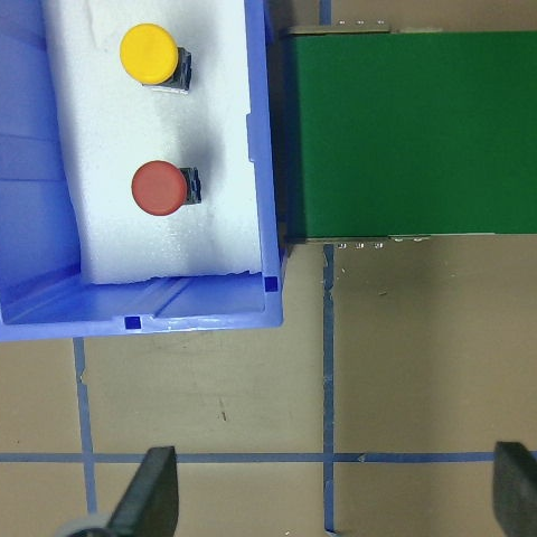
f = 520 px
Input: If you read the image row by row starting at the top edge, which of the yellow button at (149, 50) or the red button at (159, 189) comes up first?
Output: the yellow button
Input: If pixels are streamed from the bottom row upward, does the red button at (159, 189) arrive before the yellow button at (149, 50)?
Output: yes
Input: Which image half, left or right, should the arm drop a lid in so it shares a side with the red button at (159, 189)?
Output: left
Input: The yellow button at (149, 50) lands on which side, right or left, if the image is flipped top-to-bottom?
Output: left
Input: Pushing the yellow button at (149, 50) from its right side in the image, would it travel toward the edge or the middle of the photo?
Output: the edge
